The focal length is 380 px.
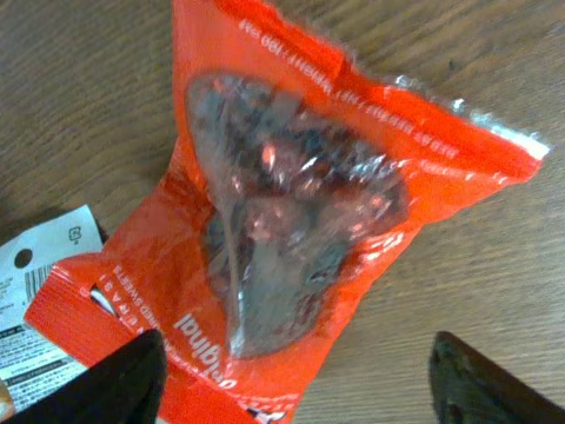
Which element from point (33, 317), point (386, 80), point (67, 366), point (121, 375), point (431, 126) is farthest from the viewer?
point (67, 366)

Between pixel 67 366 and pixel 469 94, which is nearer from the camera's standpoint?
pixel 469 94

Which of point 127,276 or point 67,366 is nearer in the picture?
point 127,276

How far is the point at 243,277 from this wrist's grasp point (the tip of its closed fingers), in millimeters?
29

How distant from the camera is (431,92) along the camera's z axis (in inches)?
4.67

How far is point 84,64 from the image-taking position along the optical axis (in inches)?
6.48

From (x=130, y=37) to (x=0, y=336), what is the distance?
0.486ft

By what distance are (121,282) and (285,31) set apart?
0.326 ft

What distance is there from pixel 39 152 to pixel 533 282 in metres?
0.218

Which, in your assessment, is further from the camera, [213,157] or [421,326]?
[421,326]

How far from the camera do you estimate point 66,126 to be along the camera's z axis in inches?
7.00

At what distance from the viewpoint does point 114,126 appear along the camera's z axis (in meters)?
0.168

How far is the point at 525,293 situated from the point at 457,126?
68 mm

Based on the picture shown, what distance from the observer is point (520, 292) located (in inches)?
4.93

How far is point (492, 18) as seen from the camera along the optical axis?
0.353 feet

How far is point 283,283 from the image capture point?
0.372 ft

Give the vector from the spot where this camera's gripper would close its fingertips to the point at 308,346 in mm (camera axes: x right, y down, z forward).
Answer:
(6, 11, 34)

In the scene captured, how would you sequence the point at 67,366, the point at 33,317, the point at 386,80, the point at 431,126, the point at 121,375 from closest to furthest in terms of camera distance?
the point at 121,375 < the point at 431,126 < the point at 386,80 < the point at 33,317 < the point at 67,366

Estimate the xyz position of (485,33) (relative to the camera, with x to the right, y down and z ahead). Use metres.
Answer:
(0.060, -0.053, 0.109)

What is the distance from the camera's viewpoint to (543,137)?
111 millimetres

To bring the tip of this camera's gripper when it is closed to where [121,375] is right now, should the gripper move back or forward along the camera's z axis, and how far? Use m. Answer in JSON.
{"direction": "back", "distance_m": 0.022}

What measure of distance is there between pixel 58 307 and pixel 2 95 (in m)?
0.110

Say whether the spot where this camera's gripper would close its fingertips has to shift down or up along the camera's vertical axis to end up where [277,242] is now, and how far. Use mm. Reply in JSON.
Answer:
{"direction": "up", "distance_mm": 26}

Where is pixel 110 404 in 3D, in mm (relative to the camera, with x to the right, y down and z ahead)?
(-31, 35, 69)

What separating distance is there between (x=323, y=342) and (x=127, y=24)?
14.2cm

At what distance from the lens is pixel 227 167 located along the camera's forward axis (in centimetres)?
10.9

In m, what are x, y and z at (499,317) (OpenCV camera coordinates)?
(0.076, 0.037, 0.130)
